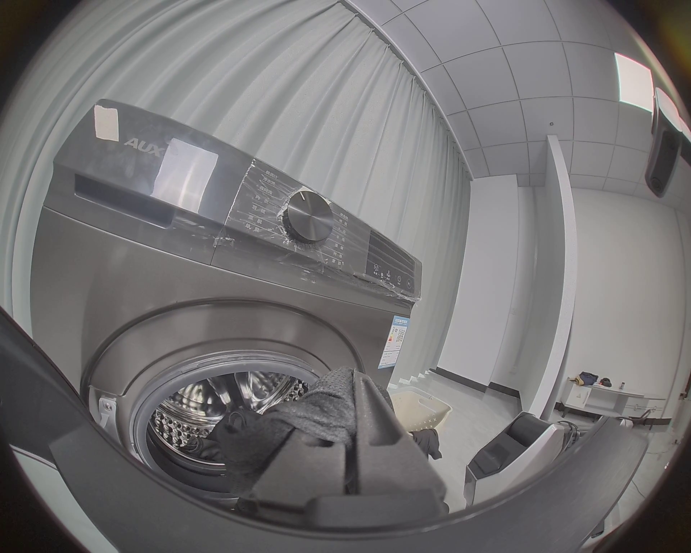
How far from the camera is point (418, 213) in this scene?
1.36m

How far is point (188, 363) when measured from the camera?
150mm

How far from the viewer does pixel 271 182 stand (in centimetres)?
18.2

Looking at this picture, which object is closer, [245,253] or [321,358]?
[245,253]

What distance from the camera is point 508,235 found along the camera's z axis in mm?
1921

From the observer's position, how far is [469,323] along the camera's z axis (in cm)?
203.7

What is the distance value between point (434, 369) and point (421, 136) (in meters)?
2.64

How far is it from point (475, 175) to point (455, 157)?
2.625 ft

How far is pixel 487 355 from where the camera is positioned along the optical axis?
177.3 centimetres

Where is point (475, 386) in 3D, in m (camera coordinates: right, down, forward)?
(1.559, 1.325, 1.734)

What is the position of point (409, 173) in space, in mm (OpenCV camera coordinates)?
(480, -759, 1243)

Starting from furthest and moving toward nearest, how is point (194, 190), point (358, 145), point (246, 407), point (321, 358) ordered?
point (358, 145)
point (246, 407)
point (321, 358)
point (194, 190)

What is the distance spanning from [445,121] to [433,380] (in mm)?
3079

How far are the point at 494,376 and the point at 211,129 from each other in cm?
310.8

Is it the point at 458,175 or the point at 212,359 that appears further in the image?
the point at 458,175

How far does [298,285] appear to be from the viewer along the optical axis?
21.4cm

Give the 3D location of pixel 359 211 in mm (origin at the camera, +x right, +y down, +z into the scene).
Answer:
(77, -346, 971)

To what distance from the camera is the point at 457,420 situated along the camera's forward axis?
41.94 inches

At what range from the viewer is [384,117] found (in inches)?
40.88

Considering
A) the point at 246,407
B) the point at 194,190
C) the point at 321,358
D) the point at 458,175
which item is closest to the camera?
the point at 194,190

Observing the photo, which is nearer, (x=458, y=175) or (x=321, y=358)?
(x=321, y=358)

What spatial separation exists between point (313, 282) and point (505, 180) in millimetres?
3363

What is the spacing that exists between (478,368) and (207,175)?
2686 millimetres
